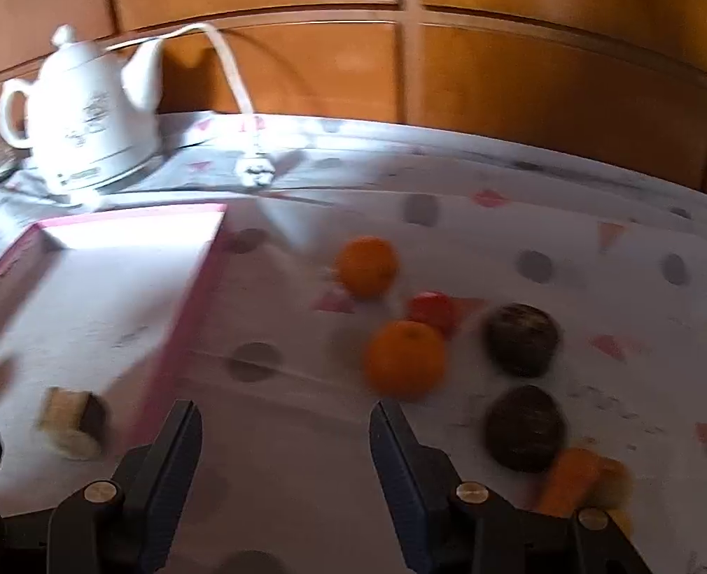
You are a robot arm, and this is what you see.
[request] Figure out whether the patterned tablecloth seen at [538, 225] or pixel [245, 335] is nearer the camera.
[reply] Pixel [245, 335] is the nearer one.
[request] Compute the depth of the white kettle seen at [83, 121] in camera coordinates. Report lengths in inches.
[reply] The white kettle seen at [83, 121] sits about 13.7 in away.
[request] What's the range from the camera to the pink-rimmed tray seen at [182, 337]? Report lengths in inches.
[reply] I'd say 8.5 in.
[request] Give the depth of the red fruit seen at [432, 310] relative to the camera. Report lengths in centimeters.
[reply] Approximately 23.8 cm.
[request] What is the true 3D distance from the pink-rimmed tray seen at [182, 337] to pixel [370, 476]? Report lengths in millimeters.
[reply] My estimate is 122 mm.
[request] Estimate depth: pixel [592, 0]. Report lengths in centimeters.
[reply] Estimated at 31.6 cm.
